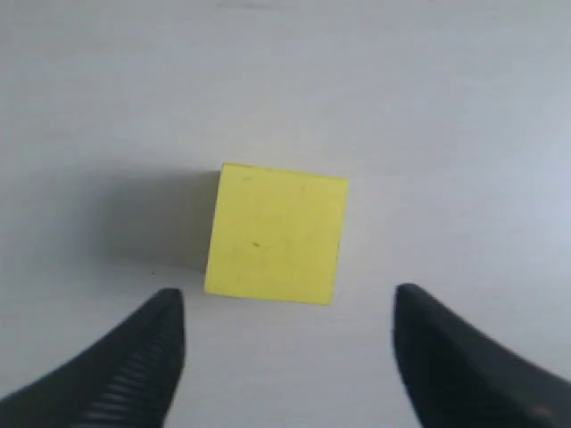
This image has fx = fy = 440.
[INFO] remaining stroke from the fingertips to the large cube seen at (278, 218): 0.09 m.
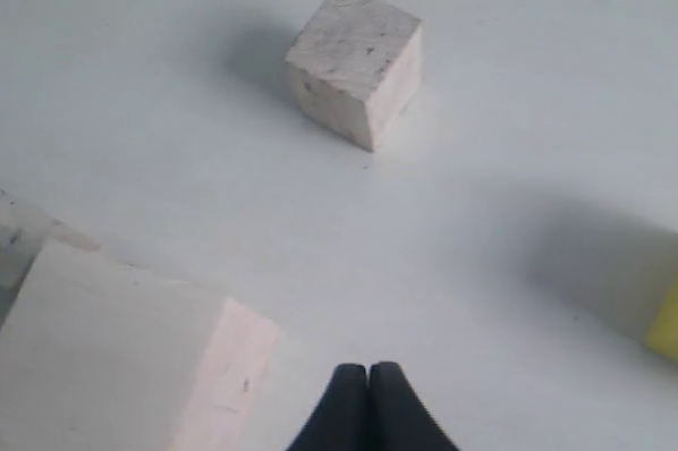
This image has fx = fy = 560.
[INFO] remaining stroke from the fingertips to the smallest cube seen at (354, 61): 0.18 m.
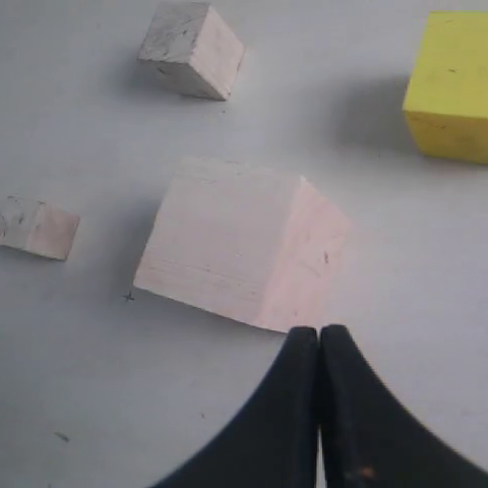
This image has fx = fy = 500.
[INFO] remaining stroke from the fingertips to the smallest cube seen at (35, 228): 0.25 m.
